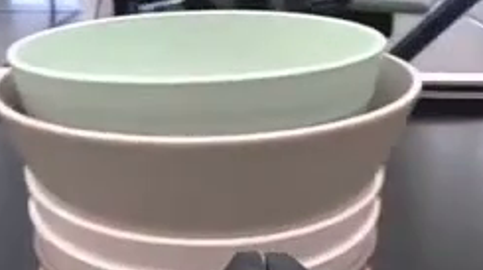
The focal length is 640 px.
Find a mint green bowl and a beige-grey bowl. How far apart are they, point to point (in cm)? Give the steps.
Mint green bowl: at (198, 89), depth ≈ 19.8 cm
Beige-grey bowl: at (229, 186), depth ≈ 20.0 cm
Difference across the image ≈ 3.1 cm
Depth difference = 20.0 − 19.8 = 0.2 cm
Total distance = √(difference across the image² + depth difference²) = √(3.1² + 0.2²) = 3.1 cm
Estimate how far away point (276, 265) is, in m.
0.100
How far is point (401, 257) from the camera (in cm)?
44.9
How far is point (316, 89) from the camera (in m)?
0.206
